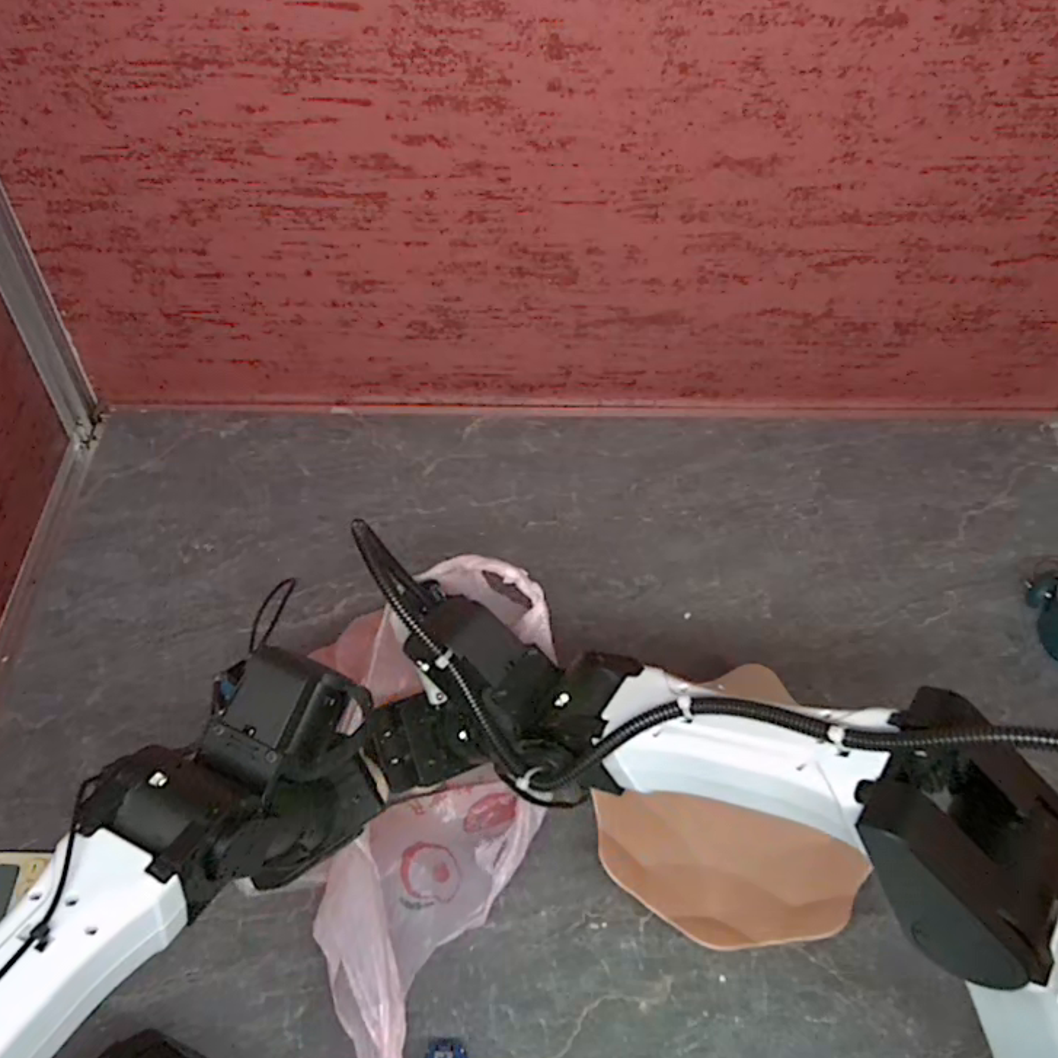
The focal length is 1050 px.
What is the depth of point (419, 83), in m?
0.947
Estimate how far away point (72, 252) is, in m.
1.105
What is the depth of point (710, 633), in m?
1.051
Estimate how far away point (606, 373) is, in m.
1.233
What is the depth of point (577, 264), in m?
1.105
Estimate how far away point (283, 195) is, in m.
1.046
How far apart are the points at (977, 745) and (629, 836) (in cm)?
40.0
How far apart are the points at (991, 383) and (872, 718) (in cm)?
83.2
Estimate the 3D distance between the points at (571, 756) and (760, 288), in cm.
65.2
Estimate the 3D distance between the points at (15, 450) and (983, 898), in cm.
103.8
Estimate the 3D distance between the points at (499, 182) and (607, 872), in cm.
64.7
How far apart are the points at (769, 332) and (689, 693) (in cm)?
66.1
